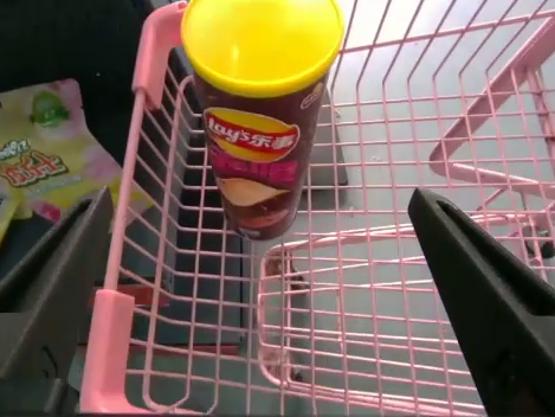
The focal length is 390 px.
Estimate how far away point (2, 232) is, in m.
0.516
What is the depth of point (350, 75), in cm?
113.1
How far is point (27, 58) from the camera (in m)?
0.520
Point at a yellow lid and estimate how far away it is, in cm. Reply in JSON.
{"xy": [260, 43], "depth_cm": 16.0}
